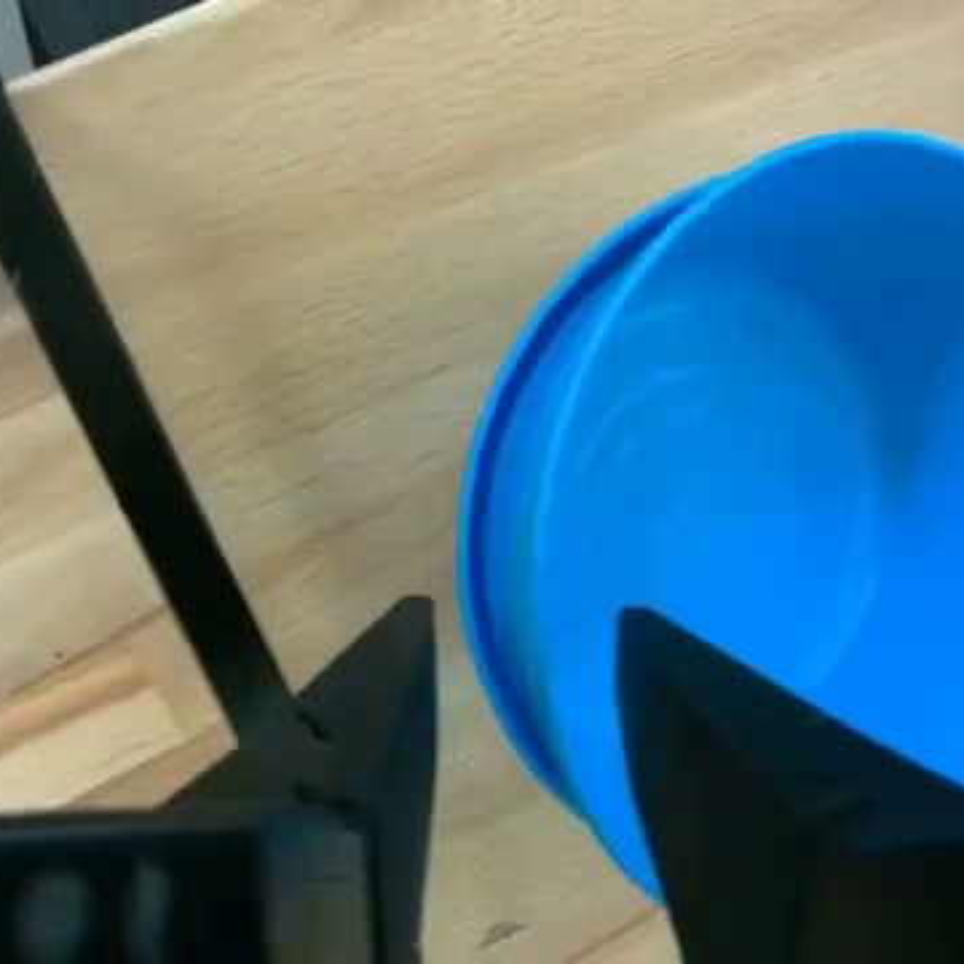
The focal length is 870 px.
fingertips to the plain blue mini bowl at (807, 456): 8.1 cm
